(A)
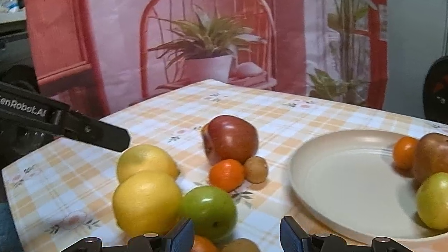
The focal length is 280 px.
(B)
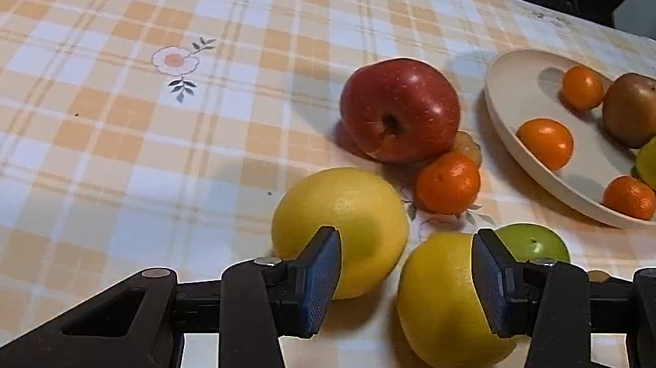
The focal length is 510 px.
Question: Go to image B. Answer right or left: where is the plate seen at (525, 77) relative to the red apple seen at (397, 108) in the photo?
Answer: right

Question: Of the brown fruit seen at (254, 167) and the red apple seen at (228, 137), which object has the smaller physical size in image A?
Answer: the brown fruit

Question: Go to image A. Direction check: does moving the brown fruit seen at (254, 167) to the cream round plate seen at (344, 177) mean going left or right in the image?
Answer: right

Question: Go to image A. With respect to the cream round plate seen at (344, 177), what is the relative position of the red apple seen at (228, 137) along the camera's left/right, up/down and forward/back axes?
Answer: 12.0 cm to the left, 4.1 cm up, 1.0 cm forward

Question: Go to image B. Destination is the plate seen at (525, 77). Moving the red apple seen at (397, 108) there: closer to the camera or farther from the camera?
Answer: farther

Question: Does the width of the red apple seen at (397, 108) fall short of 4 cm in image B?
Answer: nope

